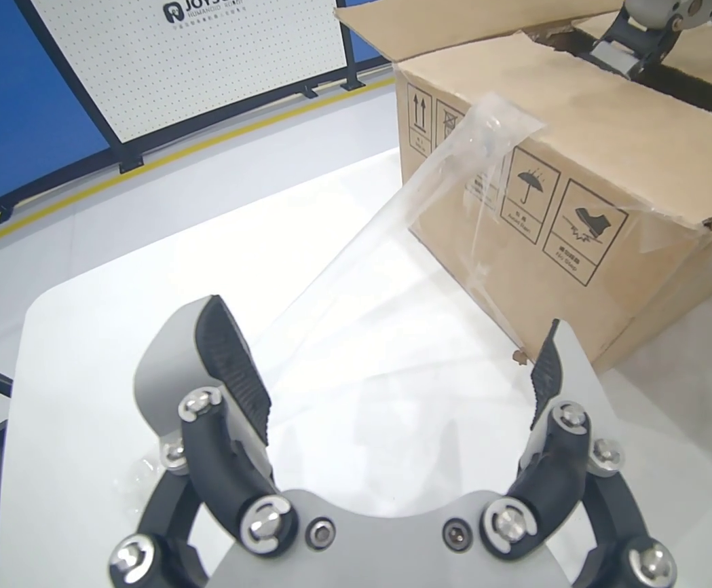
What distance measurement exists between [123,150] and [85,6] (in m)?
0.683

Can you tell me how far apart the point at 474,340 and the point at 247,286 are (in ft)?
0.767

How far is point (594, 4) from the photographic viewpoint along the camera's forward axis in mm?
284

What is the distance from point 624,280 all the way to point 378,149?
1.743 metres

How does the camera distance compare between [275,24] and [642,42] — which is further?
[275,24]

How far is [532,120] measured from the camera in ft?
0.518

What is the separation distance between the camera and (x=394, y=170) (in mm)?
441

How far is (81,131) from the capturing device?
1796 mm

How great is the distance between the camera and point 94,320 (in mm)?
357

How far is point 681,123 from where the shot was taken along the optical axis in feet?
0.480

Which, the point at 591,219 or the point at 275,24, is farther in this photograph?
the point at 275,24

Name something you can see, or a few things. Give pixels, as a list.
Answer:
- clear plastic sheet (383, 254)

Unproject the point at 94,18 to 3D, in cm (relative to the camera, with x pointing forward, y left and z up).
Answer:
(154.2, 124.5, 129.7)

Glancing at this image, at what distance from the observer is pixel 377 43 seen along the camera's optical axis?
0.847 ft

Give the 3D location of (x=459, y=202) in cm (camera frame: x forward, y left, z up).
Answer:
(23.7, -7.7, 6.8)

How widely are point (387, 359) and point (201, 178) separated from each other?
6.102ft

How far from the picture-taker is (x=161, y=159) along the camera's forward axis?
6.568 feet

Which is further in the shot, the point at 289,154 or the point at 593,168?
the point at 289,154
